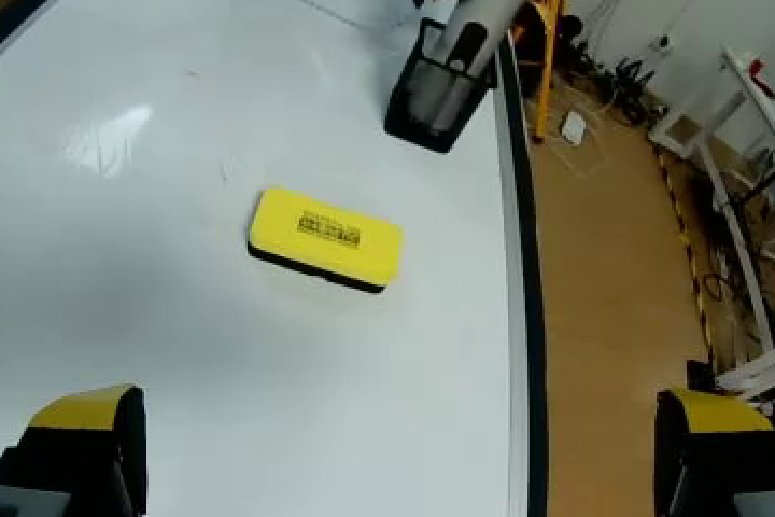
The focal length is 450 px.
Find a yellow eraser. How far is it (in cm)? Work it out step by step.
Position in the image: (339, 244)
Edge pixels: (255, 218), (397, 264)
Size in pixels = √((397 − 255)² + (264 − 218)²) = 149 px
Physical size ≈ 11.0 cm
Distance = focal length × physical size / size in pixels = 450 × 11.0 / 149 = 33.2 cm
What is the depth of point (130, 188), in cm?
31.1
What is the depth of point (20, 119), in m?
0.299
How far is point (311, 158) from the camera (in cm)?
39.3
